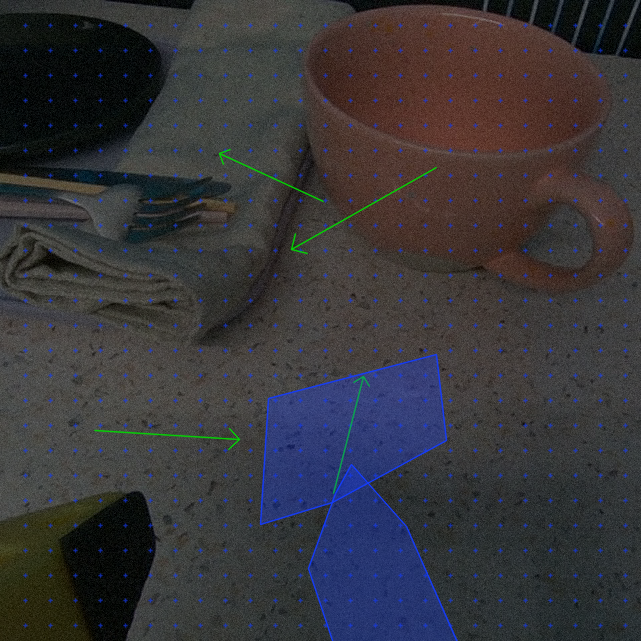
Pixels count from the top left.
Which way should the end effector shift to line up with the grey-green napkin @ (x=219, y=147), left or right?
In the photo, the grey-green napkin @ (x=219, y=147) is found to the left of the gripper.
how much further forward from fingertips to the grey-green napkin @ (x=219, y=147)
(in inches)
Measured along the approach axis, the fingertips are short of the grey-green napkin @ (x=219, y=147) by 8 inches.
